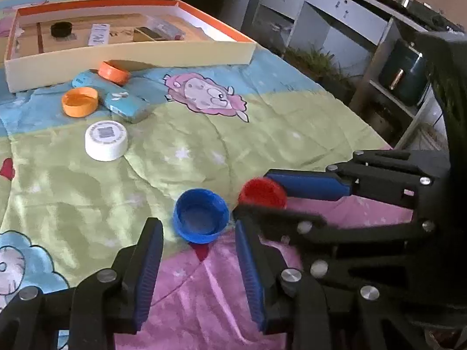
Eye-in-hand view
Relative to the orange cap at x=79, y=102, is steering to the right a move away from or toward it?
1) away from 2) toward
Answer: 1)
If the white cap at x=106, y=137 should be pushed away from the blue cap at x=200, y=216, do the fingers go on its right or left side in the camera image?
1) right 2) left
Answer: 1)
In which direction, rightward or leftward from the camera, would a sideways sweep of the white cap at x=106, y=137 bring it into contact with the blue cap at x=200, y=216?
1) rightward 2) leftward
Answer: 1)
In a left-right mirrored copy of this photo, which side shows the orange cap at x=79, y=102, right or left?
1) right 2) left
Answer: 1)
